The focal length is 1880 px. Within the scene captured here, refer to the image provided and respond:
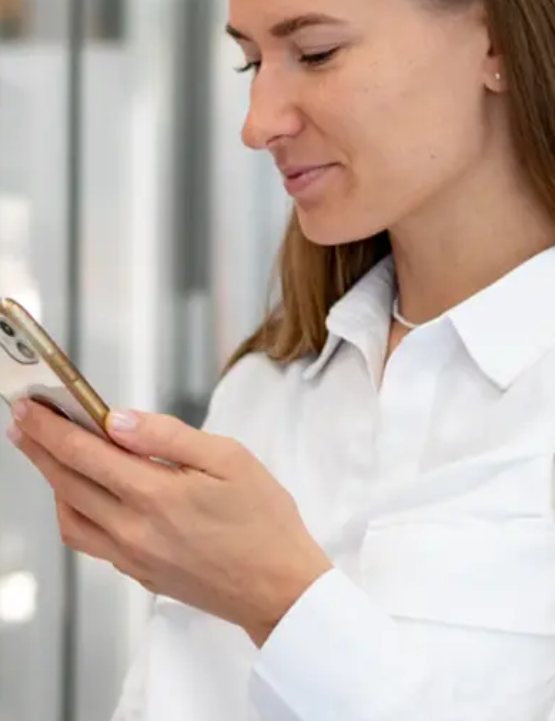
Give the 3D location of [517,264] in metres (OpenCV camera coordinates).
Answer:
(0.18, -0.07, 1.40)

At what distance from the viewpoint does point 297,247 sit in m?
1.56

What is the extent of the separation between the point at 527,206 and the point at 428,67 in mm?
138

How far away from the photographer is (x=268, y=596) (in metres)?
1.20

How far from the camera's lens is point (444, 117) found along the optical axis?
1.33 m

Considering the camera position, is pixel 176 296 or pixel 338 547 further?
pixel 176 296

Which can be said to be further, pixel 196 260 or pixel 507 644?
pixel 196 260

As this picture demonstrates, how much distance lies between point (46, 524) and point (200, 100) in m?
1.32

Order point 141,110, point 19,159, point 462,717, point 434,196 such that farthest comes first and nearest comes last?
point 141,110, point 19,159, point 434,196, point 462,717

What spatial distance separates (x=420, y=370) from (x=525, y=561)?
0.18 m

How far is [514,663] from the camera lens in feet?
4.09

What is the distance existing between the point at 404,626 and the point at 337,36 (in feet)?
1.33

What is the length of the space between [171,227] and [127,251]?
28 cm

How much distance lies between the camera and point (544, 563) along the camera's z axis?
1260 mm

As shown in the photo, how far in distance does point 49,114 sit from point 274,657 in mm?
1995

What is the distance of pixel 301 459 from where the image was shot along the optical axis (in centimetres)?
143

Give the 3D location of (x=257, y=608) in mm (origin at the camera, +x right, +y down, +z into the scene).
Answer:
(-13, 159, 1206)

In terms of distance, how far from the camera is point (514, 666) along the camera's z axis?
125 cm

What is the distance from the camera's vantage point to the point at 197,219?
402 centimetres

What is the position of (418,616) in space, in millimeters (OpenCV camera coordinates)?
(94, 171, 1264)

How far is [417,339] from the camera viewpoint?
4.49 ft

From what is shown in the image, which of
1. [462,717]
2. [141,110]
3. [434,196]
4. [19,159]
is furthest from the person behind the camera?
[141,110]

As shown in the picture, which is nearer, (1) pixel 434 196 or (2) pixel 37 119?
(1) pixel 434 196
